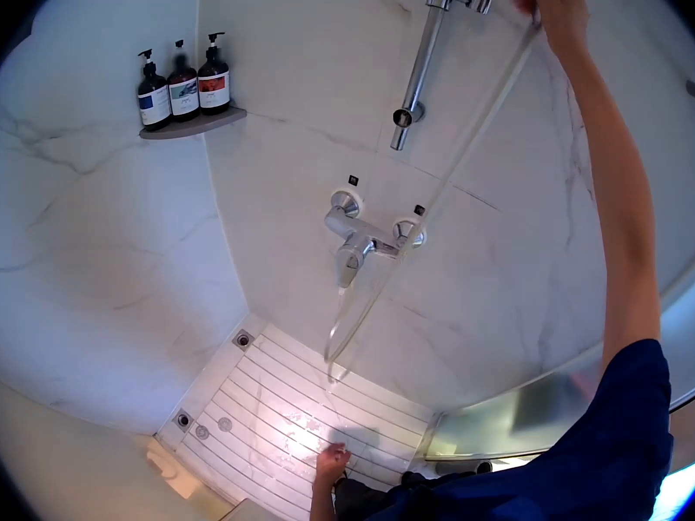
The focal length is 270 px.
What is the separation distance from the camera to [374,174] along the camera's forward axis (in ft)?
1.65

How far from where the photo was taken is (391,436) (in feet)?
3.57

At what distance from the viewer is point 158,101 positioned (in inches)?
15.54

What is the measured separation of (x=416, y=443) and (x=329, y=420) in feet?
1.52

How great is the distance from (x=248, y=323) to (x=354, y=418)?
2.566 feet

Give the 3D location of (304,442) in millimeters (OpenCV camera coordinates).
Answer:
(-222, 908, 1087)

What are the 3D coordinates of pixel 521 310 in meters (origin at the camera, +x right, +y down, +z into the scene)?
(0.407, 0.117, 0.519)

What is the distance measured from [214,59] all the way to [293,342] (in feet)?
4.35

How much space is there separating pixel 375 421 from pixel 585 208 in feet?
4.11

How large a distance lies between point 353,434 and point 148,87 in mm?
1514

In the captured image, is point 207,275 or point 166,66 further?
point 207,275

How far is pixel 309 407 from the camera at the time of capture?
1165 mm

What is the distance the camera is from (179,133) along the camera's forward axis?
49.4cm

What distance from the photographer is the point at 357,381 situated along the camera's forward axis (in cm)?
129.1

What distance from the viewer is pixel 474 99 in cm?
28.6

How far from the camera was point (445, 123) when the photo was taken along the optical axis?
1.105ft

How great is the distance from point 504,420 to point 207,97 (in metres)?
1.35

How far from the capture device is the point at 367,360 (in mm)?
1155

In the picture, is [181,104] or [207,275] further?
[207,275]

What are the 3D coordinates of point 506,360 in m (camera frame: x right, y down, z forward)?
(0.482, 0.305, 0.659)
